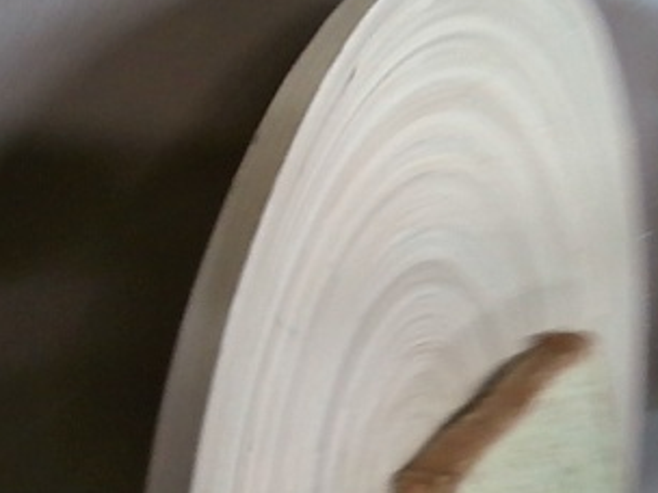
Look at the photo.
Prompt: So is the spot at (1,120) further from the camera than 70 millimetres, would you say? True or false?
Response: True

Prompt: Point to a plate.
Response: (414,290)

